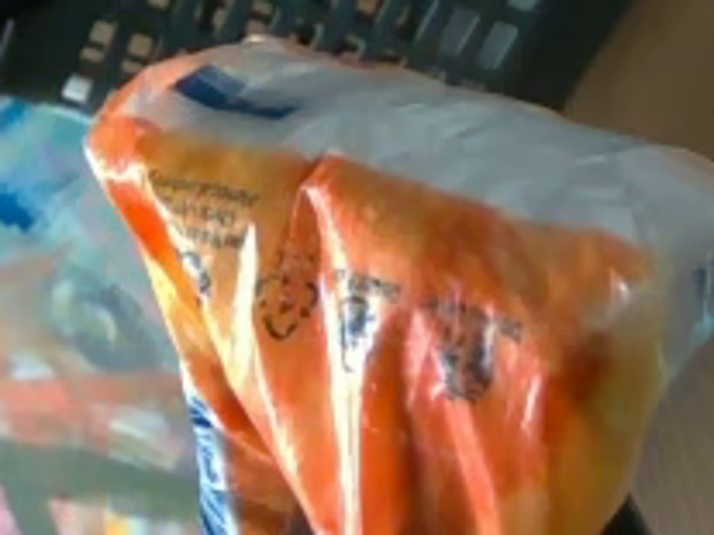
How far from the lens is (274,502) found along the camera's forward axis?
0.08 meters

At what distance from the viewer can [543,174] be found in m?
0.07

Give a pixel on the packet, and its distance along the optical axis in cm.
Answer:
[408,312], 6.1 cm

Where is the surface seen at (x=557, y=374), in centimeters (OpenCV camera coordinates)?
(1.0, 0.5, 5.9)

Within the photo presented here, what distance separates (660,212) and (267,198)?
23 millimetres

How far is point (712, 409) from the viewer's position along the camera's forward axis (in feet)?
1.23

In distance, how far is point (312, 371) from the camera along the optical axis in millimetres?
66

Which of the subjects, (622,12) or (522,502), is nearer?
(522,502)

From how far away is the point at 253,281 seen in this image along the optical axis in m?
0.07

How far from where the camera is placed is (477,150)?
0.07 meters

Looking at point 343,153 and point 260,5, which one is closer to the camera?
point 343,153

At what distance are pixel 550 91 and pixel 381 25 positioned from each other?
0.10 metres

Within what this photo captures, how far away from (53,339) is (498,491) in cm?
115.8

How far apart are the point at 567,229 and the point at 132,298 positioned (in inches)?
43.62

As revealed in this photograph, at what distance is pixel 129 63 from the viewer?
54.8 cm

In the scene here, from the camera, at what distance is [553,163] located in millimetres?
69

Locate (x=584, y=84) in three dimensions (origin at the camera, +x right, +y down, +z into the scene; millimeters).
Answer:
(118, -94, 563)

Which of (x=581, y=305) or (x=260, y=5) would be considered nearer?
(x=581, y=305)
